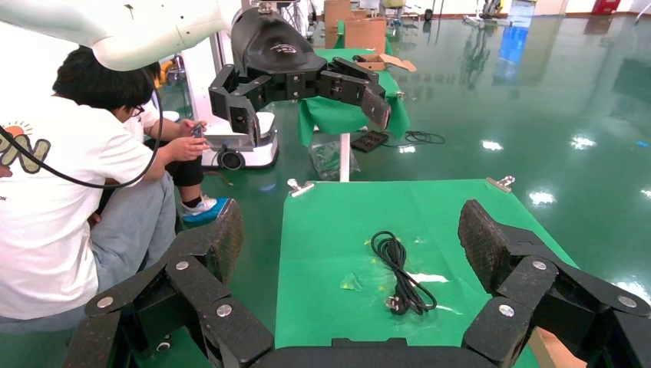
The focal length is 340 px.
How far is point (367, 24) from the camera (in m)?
2.570
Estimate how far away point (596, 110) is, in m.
2.875
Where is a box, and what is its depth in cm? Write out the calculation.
Location: (365, 30)
Edges: (345, 35), (385, 35)
Size in the image = 385 - 345 = 40 px
Real size ≈ 31.2 cm
Distance from the camera = focal length × real size / size in the image = 340 × 31.2 / 40 = 265.2 cm
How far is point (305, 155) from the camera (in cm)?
250.8
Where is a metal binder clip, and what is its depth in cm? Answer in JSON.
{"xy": [503, 184], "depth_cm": 85.9}
